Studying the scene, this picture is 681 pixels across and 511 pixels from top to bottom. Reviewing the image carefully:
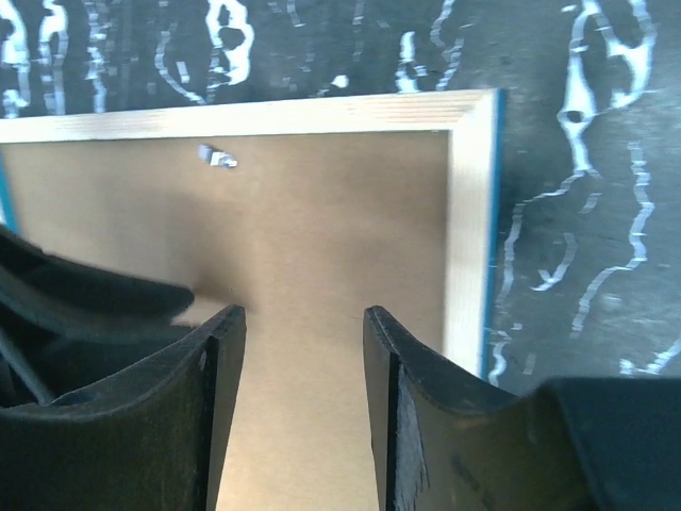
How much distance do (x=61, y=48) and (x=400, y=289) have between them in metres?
0.245

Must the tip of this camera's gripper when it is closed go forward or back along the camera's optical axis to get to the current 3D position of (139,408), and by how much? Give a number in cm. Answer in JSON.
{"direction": "back", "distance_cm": 8.4}

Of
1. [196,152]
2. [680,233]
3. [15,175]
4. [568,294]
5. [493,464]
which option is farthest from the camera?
[15,175]

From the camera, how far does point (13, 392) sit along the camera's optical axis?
158 mm

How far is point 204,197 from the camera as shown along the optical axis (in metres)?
0.245

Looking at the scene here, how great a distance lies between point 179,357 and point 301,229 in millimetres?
136

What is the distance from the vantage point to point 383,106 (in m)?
0.185

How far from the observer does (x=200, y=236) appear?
0.834 feet

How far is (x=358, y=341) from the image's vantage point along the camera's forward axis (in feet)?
0.761

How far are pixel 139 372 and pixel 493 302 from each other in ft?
0.529

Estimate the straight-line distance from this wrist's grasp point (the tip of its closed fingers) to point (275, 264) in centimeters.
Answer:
9.4

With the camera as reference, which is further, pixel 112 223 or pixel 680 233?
pixel 112 223

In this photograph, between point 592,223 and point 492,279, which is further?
point 492,279

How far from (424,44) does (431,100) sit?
0.100ft

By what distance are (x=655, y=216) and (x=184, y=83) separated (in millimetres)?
224

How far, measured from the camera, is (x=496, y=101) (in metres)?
0.173

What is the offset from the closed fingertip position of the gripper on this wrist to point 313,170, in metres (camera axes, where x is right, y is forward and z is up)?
(0.000, 0.067, 0.059)

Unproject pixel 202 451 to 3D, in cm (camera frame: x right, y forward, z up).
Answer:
(-2.7, 9.0, -3.9)

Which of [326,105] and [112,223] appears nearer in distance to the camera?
[326,105]

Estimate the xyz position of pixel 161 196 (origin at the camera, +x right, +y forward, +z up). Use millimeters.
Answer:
(-101, 257, 33)

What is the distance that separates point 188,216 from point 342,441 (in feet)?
0.496

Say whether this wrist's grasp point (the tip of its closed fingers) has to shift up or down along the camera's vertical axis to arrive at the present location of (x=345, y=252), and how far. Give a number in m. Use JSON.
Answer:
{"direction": "up", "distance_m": 0.020}

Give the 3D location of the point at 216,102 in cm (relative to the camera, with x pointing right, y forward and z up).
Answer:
(-6.4, 23.7, 7.9)

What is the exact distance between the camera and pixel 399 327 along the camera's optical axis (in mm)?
119

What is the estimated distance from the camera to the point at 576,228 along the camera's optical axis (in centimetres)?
18.7

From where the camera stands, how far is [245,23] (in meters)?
0.218

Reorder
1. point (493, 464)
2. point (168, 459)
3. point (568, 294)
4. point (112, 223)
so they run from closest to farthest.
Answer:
point (493, 464) < point (168, 459) < point (568, 294) < point (112, 223)
